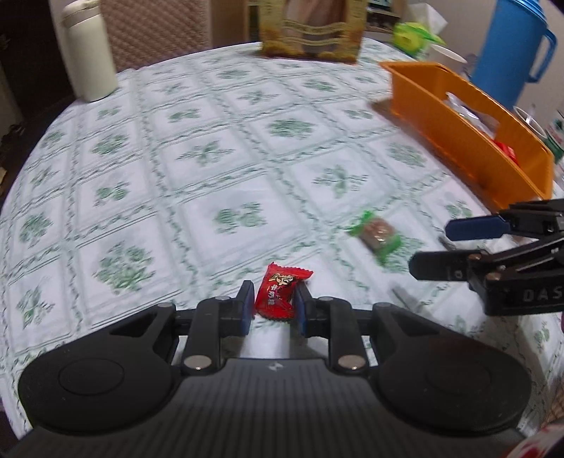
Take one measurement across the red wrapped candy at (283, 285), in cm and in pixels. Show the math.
Actual span ≈ 3.5 cm
Opposite edges: (271, 319), (291, 267)
Span in the image = √((291 − 271)² + (319 − 267)²) = 56 px
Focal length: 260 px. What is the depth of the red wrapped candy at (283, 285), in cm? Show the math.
Depth = focal length × actual span ÷ span in the image = 260 × 3.5 ÷ 56 = 16.2 cm
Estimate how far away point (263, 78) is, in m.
0.35
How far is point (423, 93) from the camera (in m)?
0.24
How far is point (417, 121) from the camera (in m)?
0.29
